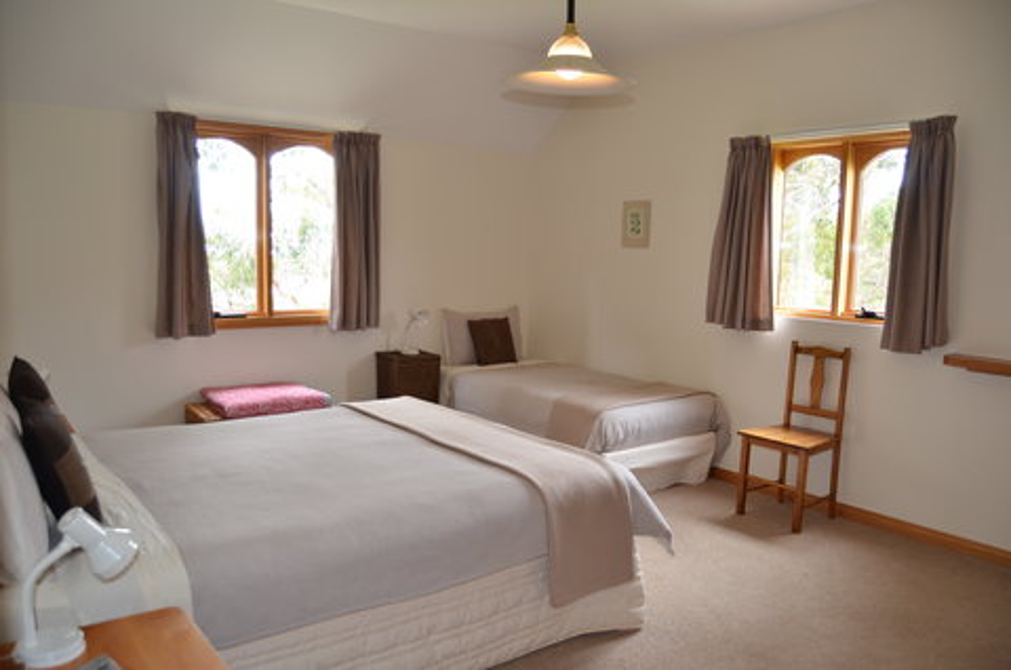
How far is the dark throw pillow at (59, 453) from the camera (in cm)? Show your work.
Endpoints: (16, 401), (102, 521)
Real span ≈ 39.4 cm
Span in the image = √((102 − 16)² + (521 − 401)²) = 148 px
Focal length ≈ 760 px
Depth = focal length × real span / span in the image = 760 × 39.4 / 148 = 202.3 cm
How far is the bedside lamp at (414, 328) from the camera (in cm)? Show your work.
Endpoints: (419, 309), (408, 354)
Real span ≈ 33.0 cm
Span in the image = √((419 − 408)² + (354 − 309)²) = 46 px
Depth = focal length × real span / span in the image = 760 × 33.0 / 46 = 545.2 cm
